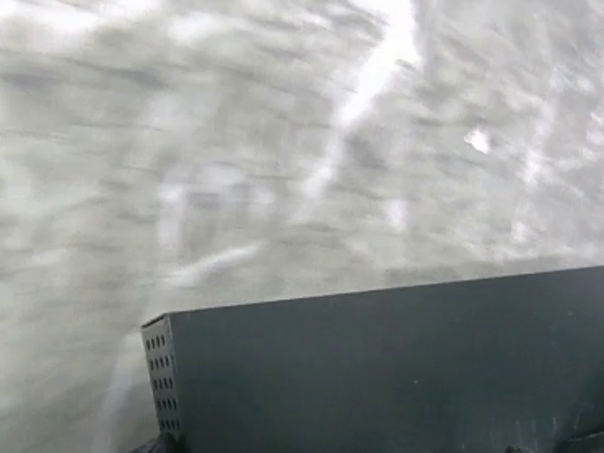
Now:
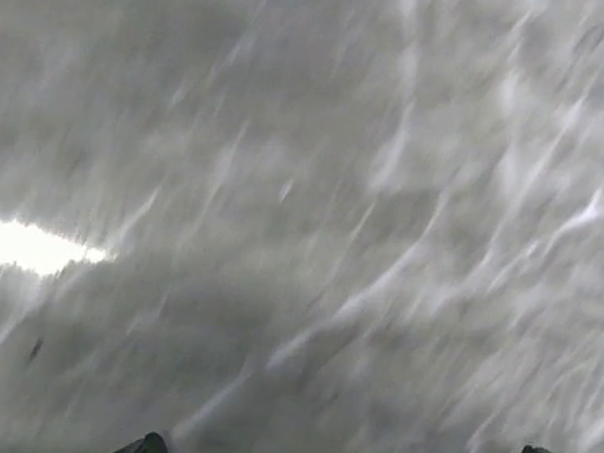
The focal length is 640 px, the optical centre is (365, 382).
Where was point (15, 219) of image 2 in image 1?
out of view
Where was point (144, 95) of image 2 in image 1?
out of view
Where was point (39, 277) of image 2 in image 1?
out of view
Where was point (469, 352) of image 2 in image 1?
[129, 89]
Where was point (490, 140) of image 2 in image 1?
out of view
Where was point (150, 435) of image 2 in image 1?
moved
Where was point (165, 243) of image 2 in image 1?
out of view
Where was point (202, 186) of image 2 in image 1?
out of view
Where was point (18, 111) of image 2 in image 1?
out of view
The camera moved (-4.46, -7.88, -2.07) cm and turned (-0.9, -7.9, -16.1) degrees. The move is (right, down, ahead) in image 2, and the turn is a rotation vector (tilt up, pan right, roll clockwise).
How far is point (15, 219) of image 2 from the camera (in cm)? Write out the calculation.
Match in image 1: out of view, so can't triangulate
Depth by eye ≈ 13.8 cm
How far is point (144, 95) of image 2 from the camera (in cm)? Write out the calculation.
Match in image 1: out of view, so can't triangulate
Depth by eye ≈ 14.5 cm
